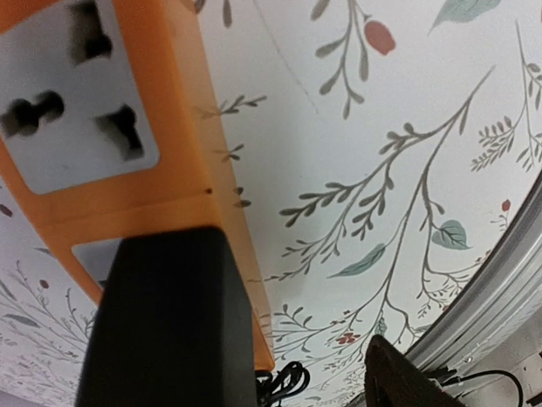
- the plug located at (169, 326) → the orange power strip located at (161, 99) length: 0.04 metres
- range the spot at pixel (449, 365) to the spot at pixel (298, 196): 0.31 metres
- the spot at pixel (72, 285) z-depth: 0.12 metres
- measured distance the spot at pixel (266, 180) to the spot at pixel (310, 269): 0.05 metres
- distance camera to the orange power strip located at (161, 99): 0.04 metres
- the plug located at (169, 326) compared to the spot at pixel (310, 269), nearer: the plug located at (169, 326)
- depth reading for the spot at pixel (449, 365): 0.26 metres
